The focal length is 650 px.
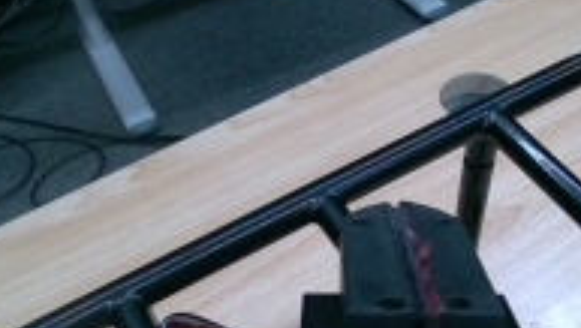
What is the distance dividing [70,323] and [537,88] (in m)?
0.112

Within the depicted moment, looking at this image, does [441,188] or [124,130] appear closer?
[441,188]

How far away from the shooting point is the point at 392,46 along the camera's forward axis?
482mm

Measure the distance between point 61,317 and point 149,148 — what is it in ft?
4.211

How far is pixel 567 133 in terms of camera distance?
15.67 inches

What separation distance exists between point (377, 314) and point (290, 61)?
1448 millimetres

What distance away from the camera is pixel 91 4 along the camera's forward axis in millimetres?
1515

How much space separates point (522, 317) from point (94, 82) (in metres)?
1.378

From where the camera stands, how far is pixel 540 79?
15.1 cm

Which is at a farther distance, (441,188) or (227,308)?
(441,188)

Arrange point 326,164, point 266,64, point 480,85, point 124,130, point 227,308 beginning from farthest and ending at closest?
point 266,64 > point 124,130 > point 480,85 > point 326,164 > point 227,308

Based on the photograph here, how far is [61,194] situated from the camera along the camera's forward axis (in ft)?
4.301

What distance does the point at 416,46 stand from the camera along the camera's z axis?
0.478m

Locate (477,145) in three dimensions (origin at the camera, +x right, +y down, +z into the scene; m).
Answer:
(0.044, -0.004, 0.153)

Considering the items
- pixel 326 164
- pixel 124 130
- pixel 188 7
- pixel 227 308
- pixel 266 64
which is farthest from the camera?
pixel 188 7

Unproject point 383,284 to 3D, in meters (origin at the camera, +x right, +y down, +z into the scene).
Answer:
(0.013, 0.016, 0.087)

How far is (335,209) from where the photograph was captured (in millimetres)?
119

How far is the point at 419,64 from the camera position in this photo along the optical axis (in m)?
0.463

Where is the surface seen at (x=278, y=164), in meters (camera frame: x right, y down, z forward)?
(-0.007, 0.001, 0.413)

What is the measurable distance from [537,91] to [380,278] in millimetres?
83

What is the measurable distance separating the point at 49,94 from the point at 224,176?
1.244m

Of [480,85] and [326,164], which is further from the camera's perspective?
[480,85]

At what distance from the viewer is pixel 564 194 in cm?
13.1
